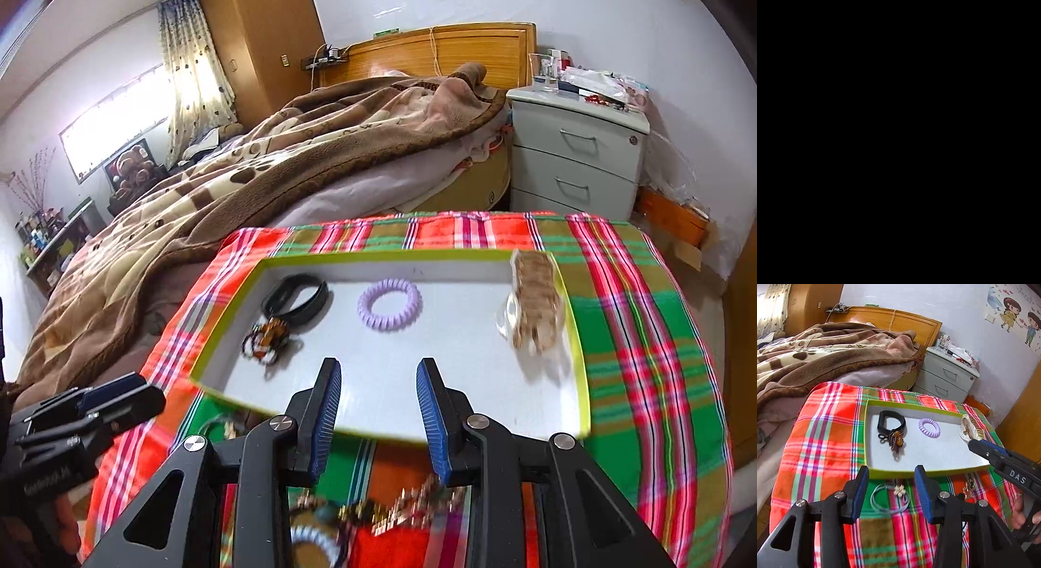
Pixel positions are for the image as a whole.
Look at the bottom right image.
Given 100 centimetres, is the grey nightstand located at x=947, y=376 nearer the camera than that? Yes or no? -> Yes.
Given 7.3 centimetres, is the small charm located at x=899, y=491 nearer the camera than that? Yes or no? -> No.
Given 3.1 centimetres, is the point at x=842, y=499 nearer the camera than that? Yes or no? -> No.
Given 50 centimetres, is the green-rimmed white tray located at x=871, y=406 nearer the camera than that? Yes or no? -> Yes.
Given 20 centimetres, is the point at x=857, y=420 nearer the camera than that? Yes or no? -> No.
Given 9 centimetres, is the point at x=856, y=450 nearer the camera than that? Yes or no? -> No.
